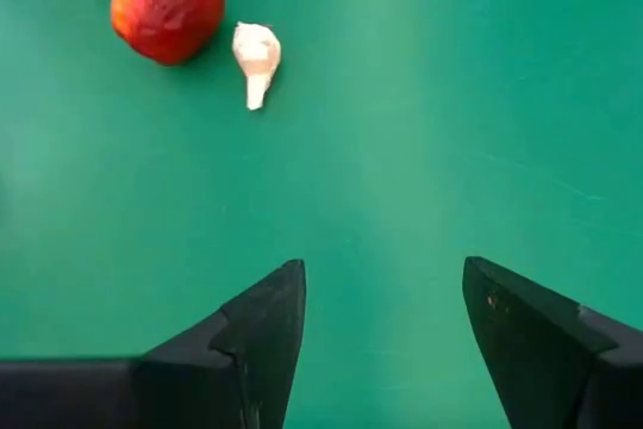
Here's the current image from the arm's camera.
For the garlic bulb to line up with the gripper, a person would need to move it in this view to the right.
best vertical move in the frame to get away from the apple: down
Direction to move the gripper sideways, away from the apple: right.
